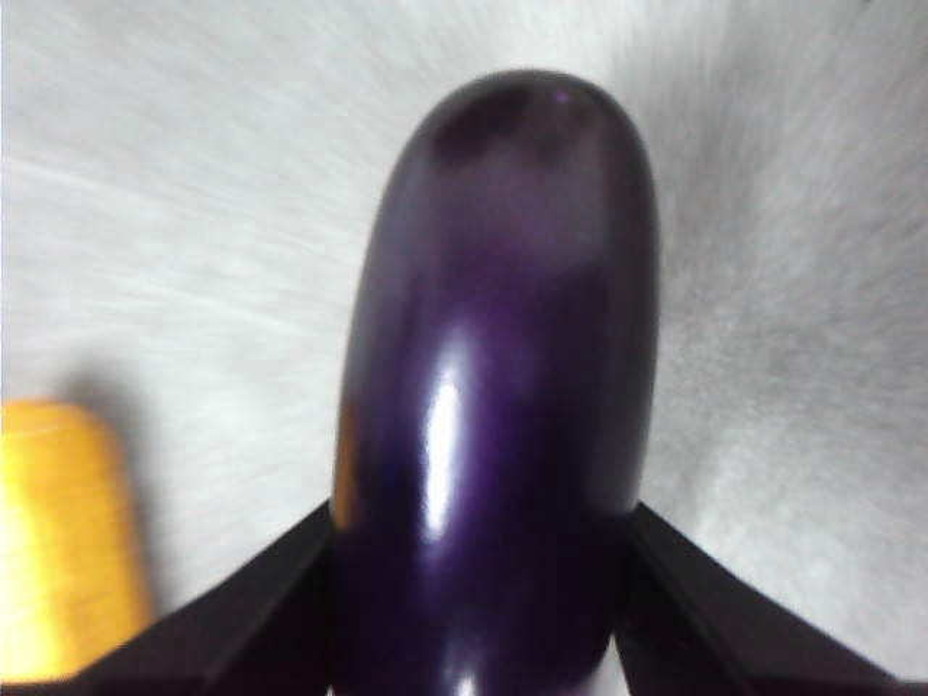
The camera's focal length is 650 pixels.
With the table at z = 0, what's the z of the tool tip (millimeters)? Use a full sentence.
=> The tool tip's height over the table is 46 mm.
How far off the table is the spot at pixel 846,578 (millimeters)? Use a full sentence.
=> Relative to the table, the height of the spot at pixel 846,578 is 0 mm.
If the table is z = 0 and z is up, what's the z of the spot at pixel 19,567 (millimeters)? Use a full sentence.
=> Measured up from the table, the spot at pixel 19,567 is at 35 mm.
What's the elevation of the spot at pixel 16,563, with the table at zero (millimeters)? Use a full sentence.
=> Relative to the table, the height of the spot at pixel 16,563 is 35 mm.
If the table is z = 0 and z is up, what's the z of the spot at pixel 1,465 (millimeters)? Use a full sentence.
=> Relative to the table, the height of the spot at pixel 1,465 is 34 mm.
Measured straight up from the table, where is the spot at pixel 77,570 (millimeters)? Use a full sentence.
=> Measured up from the table, the spot at pixel 77,570 is at 25 mm.
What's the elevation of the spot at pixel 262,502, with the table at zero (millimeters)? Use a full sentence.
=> The spot at pixel 262,502 is 0 mm above the table.
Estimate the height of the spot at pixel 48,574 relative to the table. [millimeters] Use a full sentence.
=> The spot at pixel 48,574 is 31 mm above the table.
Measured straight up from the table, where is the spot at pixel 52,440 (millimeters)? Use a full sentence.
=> Relative to the table, the height of the spot at pixel 52,440 is 22 mm.
